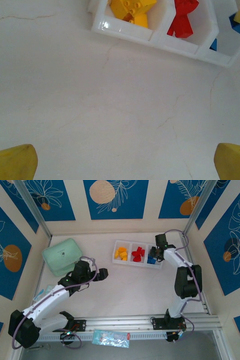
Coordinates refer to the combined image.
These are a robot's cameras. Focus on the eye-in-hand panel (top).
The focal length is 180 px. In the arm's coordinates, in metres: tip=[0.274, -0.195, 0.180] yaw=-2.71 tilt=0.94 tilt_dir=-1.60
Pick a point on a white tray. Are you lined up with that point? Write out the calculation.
White tray: at (127, 32)
Where the gripper would land, going straight down: (58, 153)
Offset right in the picture ≈ 0.078 m
Offset up in the picture ≈ 0.185 m
Picture right, in the arm's axes = (cos(yaw), sin(yaw)) = (cos(-2.71), sin(-2.71)) = (-0.908, -0.418)
Picture up, in the arm's axes = (-sin(yaw), cos(yaw)) = (0.418, -0.908)
Move = offset right · picture right + offset up · picture up = 0.078 · (-0.908, -0.418) + 0.185 · (0.418, -0.908) = (0.007, -0.201) m
Goal = tip + move = (0.274, -0.195) + (0.007, -0.201) = (0.281, -0.396) m
Length of the move = √(0.007² + (-0.201)²) = 0.201 m
Lined up (within 0.02 m)? 0.201 ≥ 0.02, so no
